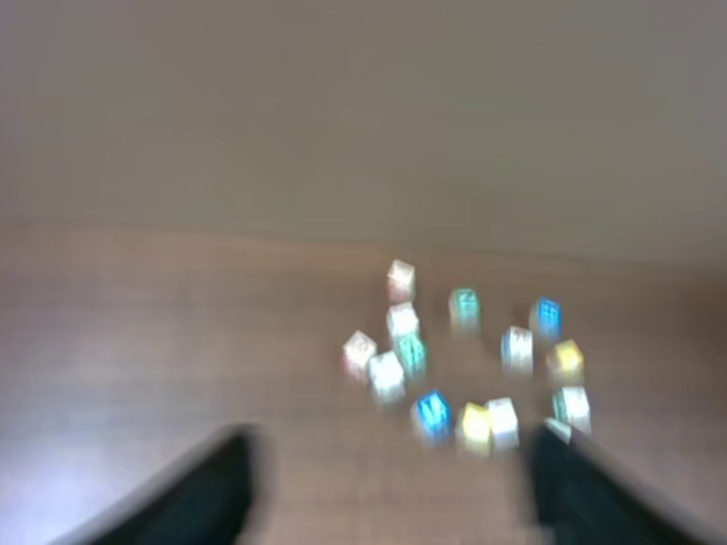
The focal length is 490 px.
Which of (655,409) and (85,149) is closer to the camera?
(85,149)

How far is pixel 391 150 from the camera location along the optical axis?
53.8 centimetres

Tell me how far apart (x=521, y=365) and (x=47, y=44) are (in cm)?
60.8

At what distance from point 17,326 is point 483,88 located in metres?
0.583

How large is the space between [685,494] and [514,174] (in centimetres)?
44.1

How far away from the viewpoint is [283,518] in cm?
50.4

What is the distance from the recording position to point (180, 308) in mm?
633

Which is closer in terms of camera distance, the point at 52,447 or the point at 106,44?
the point at 106,44

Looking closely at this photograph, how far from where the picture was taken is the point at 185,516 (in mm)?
69

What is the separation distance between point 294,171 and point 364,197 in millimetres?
89

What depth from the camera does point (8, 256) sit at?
2.111 ft

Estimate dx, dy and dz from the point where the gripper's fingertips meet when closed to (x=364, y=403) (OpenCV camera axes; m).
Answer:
(-0.004, 0.122, 0.493)

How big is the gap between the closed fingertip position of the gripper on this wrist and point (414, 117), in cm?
45.5

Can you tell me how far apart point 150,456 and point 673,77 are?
0.662 meters

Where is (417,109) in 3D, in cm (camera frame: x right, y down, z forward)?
(5.5, -16.5, 49.7)

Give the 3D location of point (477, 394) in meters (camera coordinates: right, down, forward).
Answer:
(0.145, 0.154, 0.612)

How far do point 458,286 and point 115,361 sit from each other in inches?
17.57

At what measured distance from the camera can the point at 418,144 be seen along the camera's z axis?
0.533 meters

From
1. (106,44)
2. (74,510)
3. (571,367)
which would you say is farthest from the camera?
(571,367)

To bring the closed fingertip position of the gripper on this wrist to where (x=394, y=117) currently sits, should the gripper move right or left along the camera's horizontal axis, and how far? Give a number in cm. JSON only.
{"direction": "right", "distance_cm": 2.7}

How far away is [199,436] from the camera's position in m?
0.543

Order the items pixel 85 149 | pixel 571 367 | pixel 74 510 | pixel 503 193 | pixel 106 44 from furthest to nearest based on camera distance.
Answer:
pixel 571 367 → pixel 503 193 → pixel 85 149 → pixel 74 510 → pixel 106 44

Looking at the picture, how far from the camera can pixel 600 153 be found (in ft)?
1.798

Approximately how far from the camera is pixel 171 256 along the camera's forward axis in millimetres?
671

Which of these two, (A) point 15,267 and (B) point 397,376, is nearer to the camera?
(B) point 397,376

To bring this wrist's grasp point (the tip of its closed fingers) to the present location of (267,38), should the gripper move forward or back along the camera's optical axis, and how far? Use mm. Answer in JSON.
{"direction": "forward", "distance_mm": 341}

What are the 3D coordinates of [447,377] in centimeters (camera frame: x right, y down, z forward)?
(10.8, 13.4, 62.0)
